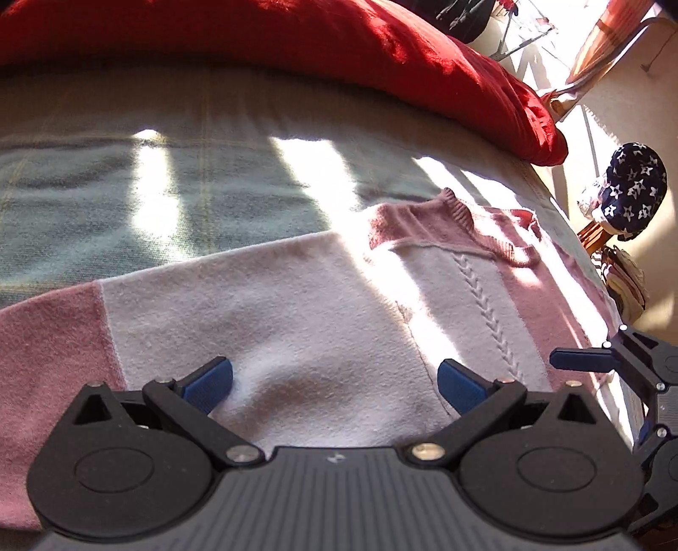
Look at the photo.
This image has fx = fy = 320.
[INFO] point [377, 381] range from camera: 17.7 centimeters.
[INFO] camera range gap point [542, 326] over point [344, 411]: 13.2 centimeters.
[INFO] point [362, 446] depth estimate: 15.0 centimeters.
[INFO] nearer of point [323, 246] and point [401, 39]: Point [323, 246].
